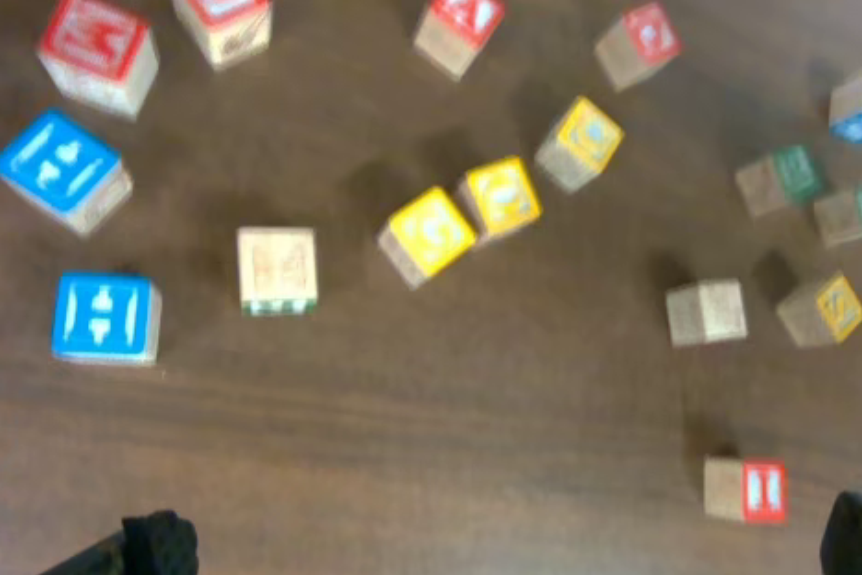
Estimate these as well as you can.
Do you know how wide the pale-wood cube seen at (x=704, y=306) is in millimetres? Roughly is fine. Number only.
40

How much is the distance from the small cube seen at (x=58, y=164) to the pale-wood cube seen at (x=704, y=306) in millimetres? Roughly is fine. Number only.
301

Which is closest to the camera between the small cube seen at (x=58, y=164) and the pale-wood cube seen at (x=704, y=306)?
small cube

